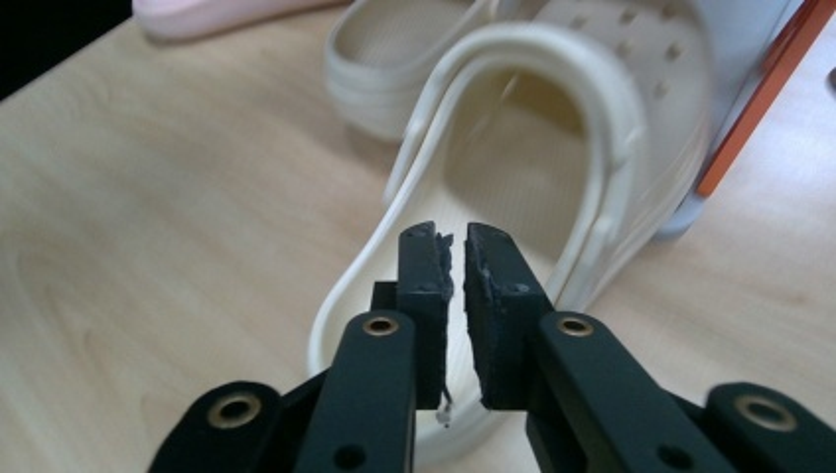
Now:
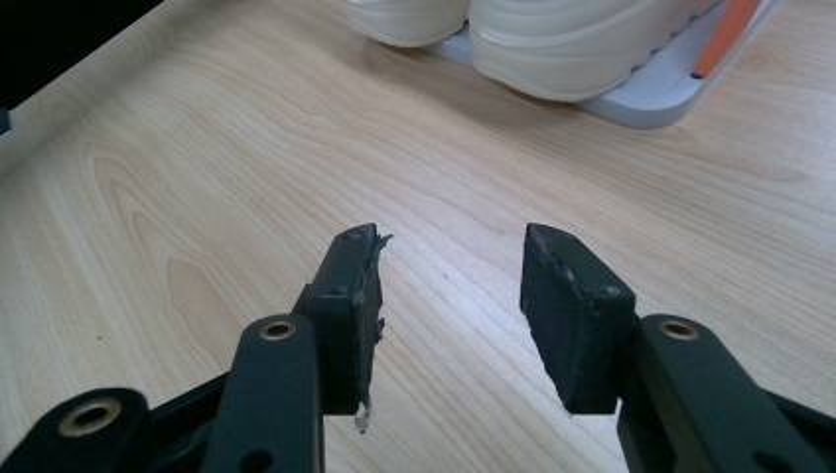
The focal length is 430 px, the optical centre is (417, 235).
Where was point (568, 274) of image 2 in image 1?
on the gripper
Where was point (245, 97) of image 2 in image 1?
[213, 181]
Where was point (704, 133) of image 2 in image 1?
[709, 246]
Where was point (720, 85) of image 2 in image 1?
[713, 195]
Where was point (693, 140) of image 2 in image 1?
[700, 254]
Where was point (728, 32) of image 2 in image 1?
[728, 157]
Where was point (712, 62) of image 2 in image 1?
[713, 181]
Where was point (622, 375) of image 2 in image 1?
on the gripper
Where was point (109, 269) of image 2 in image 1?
[59, 410]
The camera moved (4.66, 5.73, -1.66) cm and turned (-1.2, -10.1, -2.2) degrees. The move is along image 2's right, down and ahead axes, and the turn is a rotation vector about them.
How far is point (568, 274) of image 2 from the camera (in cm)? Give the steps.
Same point in image 1: it moves with the camera, so can't triangulate
Estimated depth ≈ 7.9 cm
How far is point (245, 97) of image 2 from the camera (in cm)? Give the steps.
Same point in image 1: (213, 181)
Lens distortion: small
Corrected for the turn = (213, 181) rotated by (1.2, 10.1, 2.2) degrees = (301, 170)
Parallax in y = 170 − 97 = 73 px
Pixels from centre = 170 − 235 = -65 px
Depth = (focal length × move down − pixels from centre × move ahead) / parallax = (430 × 5.73 − (-65) × (-1.66)) / 73 = (2463.9 − 107.9) / 73 = 2356 / 73 = 32.3 cm
